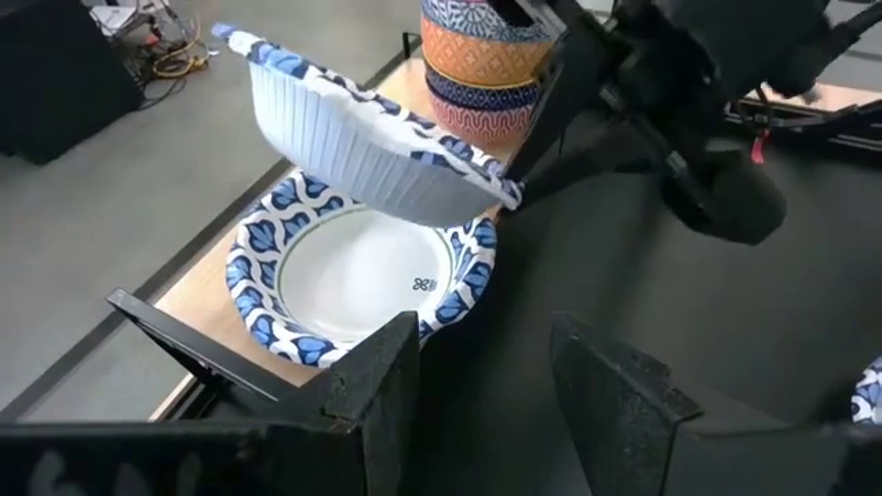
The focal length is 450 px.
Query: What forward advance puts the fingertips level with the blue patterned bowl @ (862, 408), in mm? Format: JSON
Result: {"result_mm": 198}
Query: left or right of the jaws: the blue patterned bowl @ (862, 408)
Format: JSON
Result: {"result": "right"}
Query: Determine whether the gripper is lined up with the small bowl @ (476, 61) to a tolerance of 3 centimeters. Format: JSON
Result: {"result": false}
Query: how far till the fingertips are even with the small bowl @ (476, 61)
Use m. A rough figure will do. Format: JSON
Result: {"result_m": 0.27}
